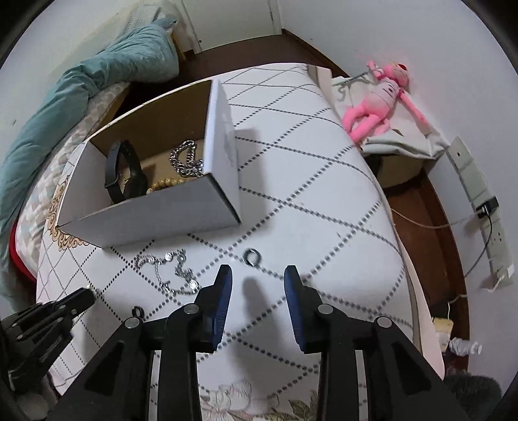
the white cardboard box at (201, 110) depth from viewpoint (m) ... 0.174
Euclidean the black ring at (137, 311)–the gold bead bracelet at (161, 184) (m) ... 0.127
